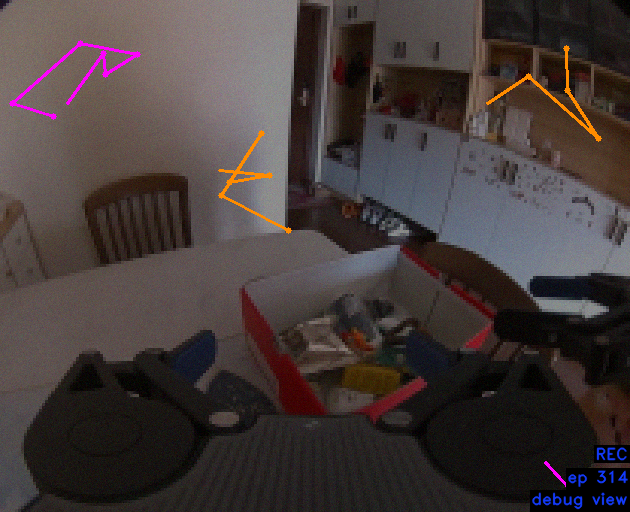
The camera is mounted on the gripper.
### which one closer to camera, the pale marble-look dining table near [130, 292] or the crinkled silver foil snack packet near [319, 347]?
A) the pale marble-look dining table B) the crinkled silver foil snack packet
B

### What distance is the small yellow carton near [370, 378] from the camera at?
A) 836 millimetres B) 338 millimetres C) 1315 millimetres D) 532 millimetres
B

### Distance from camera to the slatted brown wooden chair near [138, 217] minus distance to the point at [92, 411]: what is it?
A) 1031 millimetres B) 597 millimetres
A

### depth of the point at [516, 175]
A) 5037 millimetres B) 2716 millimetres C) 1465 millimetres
C

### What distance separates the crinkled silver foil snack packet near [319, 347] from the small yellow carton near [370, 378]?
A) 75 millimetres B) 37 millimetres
A

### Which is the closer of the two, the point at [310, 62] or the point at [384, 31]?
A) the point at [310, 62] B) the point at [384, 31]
B

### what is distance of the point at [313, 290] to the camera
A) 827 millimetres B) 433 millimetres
B

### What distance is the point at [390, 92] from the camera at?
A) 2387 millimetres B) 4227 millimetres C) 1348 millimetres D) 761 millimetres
A

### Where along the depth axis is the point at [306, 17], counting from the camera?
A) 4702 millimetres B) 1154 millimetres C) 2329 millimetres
C

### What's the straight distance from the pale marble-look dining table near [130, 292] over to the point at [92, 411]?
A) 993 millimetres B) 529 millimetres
B

